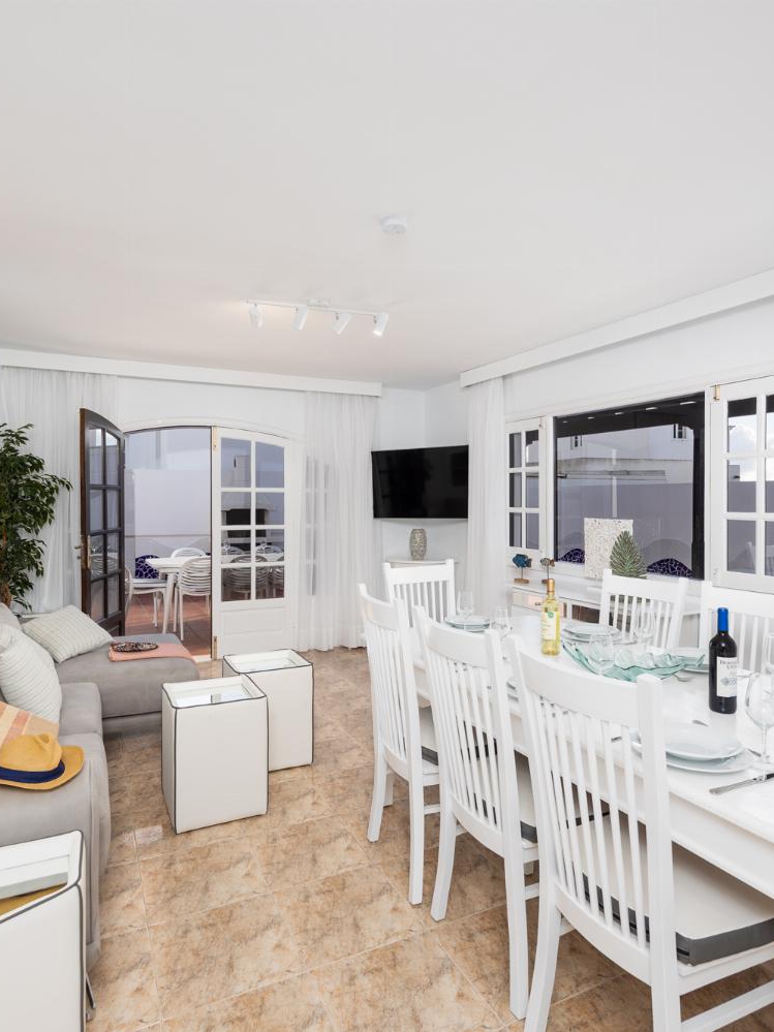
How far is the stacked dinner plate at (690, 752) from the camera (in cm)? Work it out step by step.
Edges: (630, 743), (751, 755)
Actual size ≈ 28.6 cm
Size in the image = √((751 − 630)² + (755 − 743)²) = 122 px
Focal length ≈ 640 px
Distance from the camera = focal length × actual size ÷ size in the image = 640 × 28.6 ÷ 122 = 150.0 cm
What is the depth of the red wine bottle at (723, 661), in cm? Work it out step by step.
Edges: (723, 607), (723, 714)
Actual size ≈ 31.2 cm
Size in the image = 714 − 607 = 107 px
Distance from the camera = focal length × actual size ÷ size in the image = 640 × 31.2 ÷ 107 = 186.6 cm
